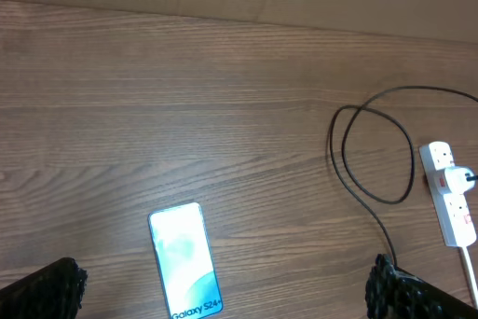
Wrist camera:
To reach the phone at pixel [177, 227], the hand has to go left.
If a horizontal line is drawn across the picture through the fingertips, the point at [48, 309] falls below it.
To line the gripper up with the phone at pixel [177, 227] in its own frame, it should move 2.9 inches to the left and 7.6 inches down.
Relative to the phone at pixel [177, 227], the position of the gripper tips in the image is lower.
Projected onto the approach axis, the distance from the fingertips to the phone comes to 11.1 inches.
